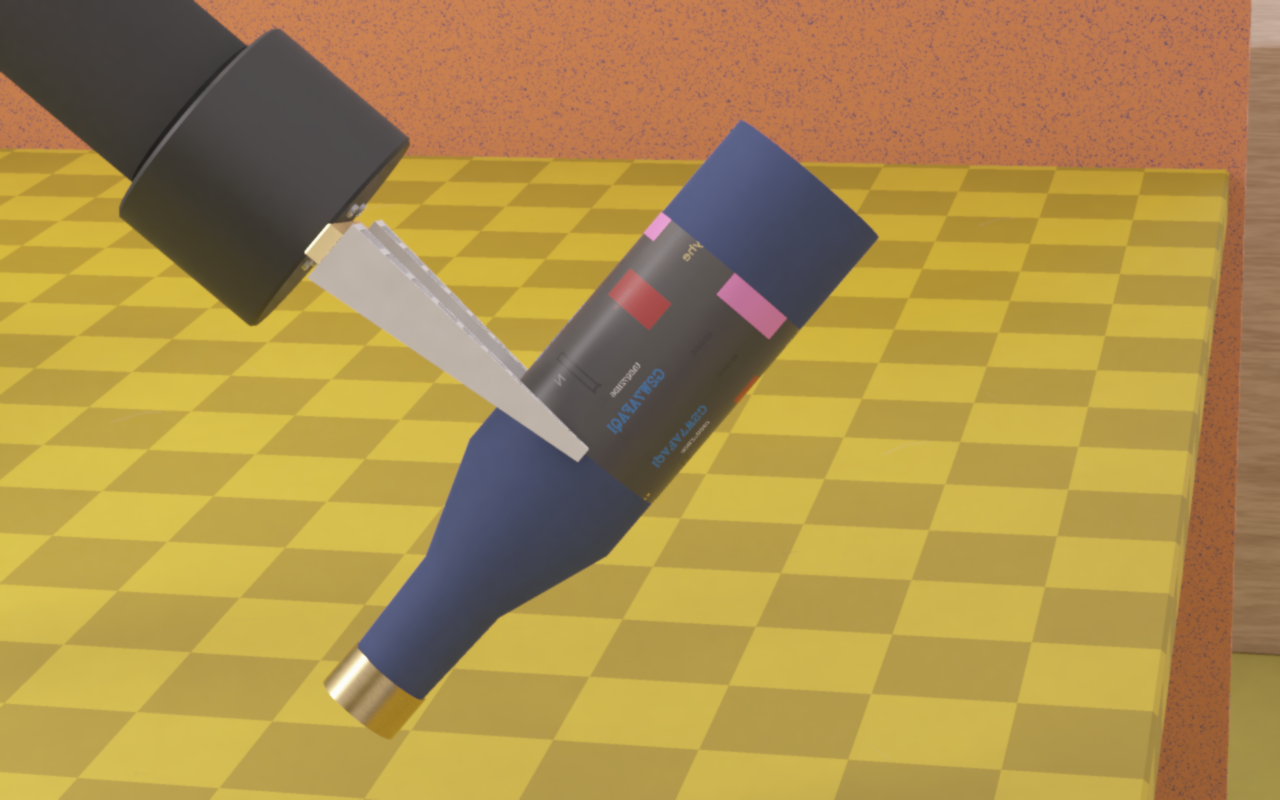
Operator: distance from camera to point (547, 524) (mm)?
Robot: 895
Operator: What's the distance from my viewpoint to the bottle seen at (620, 403) (mm)?
Robot: 891
Operator: Along the viewing direction, how far away is point (11, 65) (mm)?
Robot: 891
Operator: Compute the norm of the vector from point (547, 524) to the bottle seen at (620, 403). I need it in mm.
Robot: 46
Operator: What distance separates point (1091, 533) from point (1263, 189) (mm)?
Robot: 1506
Operator: How far into the scene is point (849, 240), counting from the camera (mm)?
Robot: 898
Operator: Which sits in front relative to the camera, point (275, 69) or point (1263, 189)?
Robot: point (275, 69)
Operator: dist point (849, 240) to point (275, 69) (mm)?
Robot: 191
